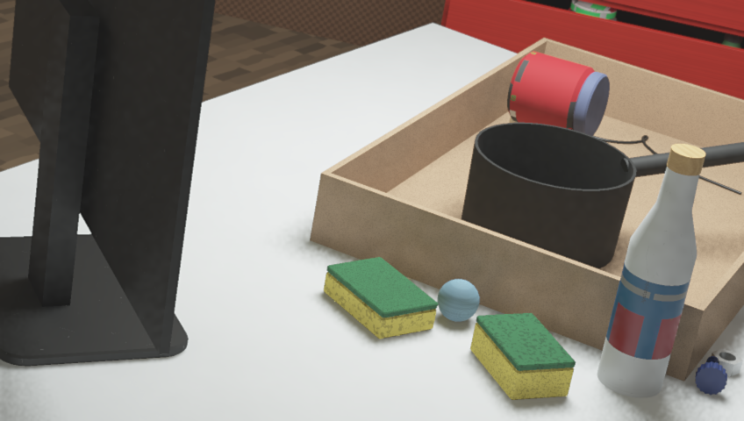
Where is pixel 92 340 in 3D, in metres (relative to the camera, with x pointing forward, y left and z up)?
(1.499, 0.238, -0.111)

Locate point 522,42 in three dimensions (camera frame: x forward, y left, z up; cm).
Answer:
(288.4, -24.7, 27.5)

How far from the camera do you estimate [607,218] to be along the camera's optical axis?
177.9 centimetres

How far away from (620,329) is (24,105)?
0.606 metres

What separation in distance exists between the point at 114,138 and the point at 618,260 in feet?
2.099

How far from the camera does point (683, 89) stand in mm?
2170

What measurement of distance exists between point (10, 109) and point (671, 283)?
240.2 cm

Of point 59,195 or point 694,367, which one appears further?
point 694,367

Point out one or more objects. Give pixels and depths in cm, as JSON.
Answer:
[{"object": "bolt", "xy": [711, 376], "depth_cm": 160.4}, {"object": "nut", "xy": [729, 361], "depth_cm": 164.7}]

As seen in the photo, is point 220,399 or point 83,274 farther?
point 83,274

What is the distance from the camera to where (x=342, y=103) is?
2.128m

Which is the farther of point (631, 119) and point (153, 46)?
point (631, 119)

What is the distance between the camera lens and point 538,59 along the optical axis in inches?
78.83

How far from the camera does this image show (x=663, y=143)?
2173 millimetres

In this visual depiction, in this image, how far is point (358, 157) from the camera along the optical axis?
179.3 centimetres

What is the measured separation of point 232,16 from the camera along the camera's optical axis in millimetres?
4457

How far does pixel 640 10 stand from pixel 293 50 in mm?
1543

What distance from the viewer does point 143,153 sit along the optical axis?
1344 millimetres
